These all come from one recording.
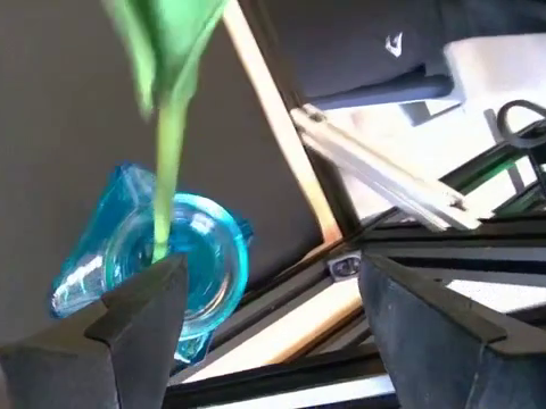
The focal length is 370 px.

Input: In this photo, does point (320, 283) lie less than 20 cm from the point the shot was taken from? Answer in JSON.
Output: {"result": false}
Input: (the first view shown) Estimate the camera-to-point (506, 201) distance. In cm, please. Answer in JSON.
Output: {"result_cm": 35.0}
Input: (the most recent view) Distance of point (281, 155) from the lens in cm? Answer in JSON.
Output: {"result_cm": 27.1}
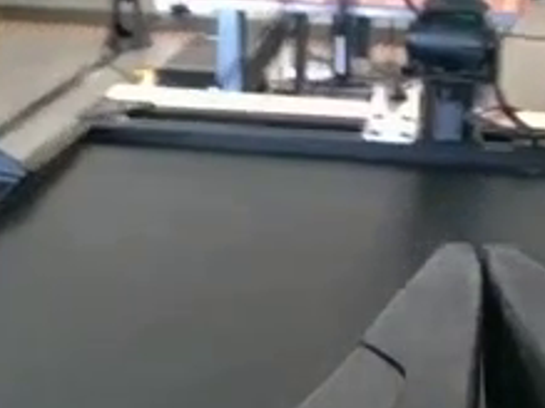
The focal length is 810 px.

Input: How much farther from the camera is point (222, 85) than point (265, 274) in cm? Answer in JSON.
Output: {"result_cm": 137.9}
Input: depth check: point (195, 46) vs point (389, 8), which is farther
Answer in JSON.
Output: {"result": "point (195, 46)"}
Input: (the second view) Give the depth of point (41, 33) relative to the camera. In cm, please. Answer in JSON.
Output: {"result_cm": 472.8}
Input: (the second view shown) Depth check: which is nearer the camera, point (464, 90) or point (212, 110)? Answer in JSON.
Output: {"result": "point (464, 90)"}
